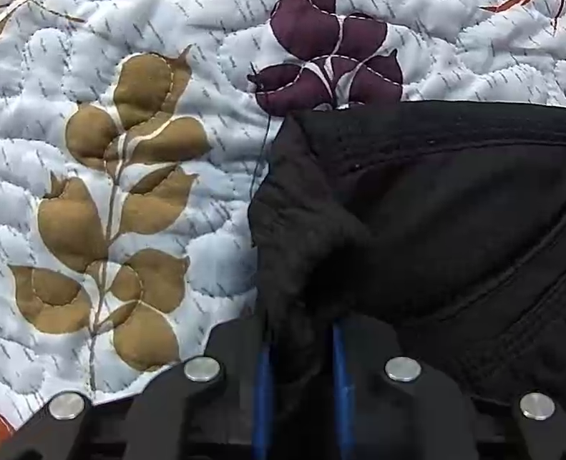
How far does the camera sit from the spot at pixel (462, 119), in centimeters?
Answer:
12.7 centimeters
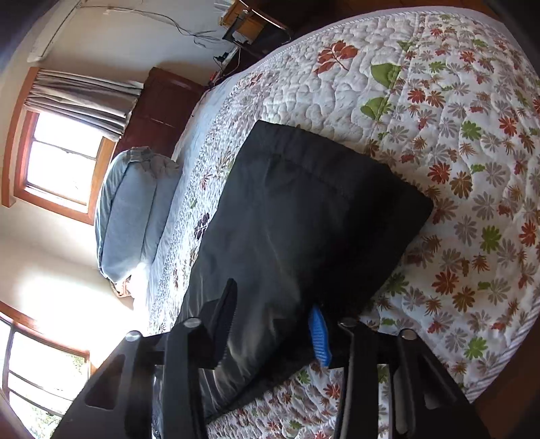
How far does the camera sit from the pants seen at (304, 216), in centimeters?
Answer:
11.6 centimeters
